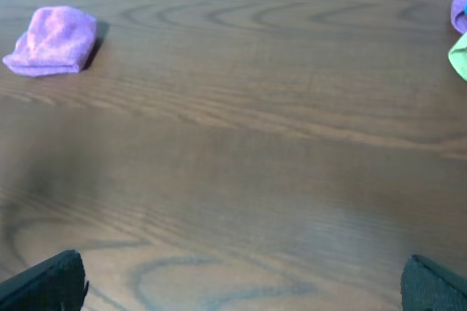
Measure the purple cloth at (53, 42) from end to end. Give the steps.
Physical size ≈ 14.3 cm
Edge pixels: (37, 75), (71, 7)
Size in the image = √((71 − 37)² + (75 − 7)²) = 76 px
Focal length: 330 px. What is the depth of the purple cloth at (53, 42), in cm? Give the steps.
Distance = focal length × physical size ÷ size in the image = 330 × 14.3 ÷ 76 = 62.1 cm
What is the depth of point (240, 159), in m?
0.428
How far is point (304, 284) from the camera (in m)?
0.331
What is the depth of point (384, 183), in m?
0.370
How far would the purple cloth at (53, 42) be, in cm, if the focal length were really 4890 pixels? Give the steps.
Distance = focal length × physical size ÷ size in the image = 4890 × 14.3 ÷ 76 = 920.1 cm
